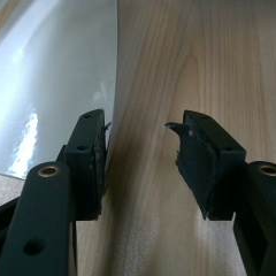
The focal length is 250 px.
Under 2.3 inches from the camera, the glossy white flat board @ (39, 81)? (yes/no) no
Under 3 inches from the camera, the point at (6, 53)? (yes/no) no
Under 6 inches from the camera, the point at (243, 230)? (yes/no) yes
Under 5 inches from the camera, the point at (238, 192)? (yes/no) yes
